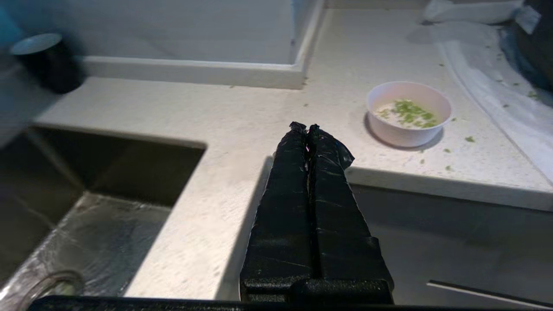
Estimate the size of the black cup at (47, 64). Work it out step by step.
True size ≈ 9.4 cm
Edge pixels: (34, 77), (68, 45)
Size in the image = √((68 − 34)² + (77 − 45)²) = 47 px
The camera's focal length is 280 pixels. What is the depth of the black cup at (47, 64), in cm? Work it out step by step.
Depth = focal length × true size / size in the image = 280 × 9.4 / 47 = 56.0 cm
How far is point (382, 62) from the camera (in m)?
0.585
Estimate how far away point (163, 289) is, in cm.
30.4
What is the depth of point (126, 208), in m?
0.644
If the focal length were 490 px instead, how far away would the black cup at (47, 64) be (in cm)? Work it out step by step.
Depth = focal length × true size / size in the image = 490 × 9.4 / 47 = 98.0 cm
